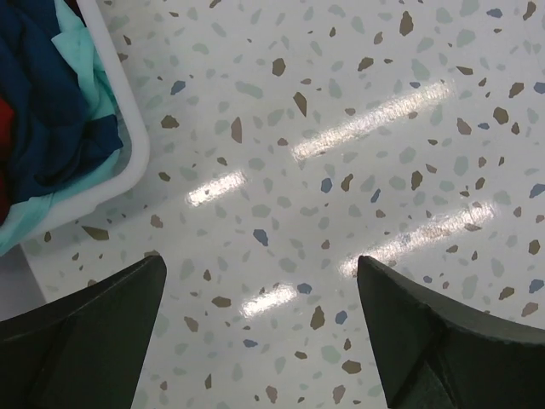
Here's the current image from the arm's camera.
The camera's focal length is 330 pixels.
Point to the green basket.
I can't spot any green basket.
how far away is the speckled table seen at (358, 170) from the camera in this shot
Measure in metres.
0.354 m from the camera.
Depth reading at pixel (365, 270)? Measure in metres.
It's roughly 0.135 m from the lens.
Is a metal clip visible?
no
